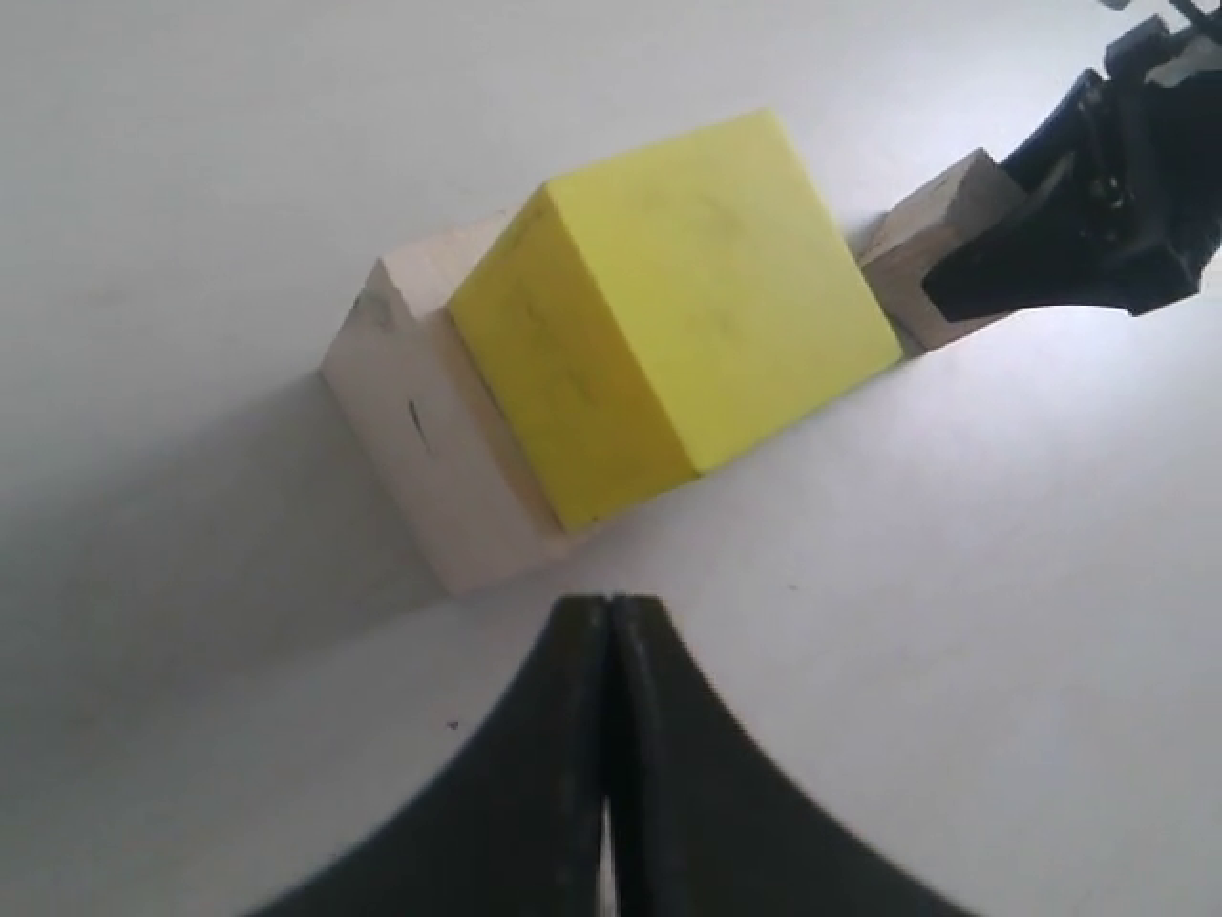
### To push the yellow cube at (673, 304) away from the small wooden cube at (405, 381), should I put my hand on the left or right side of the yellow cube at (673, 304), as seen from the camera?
Left.

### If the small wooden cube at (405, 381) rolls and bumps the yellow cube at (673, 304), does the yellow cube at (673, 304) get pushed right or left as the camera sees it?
Right.

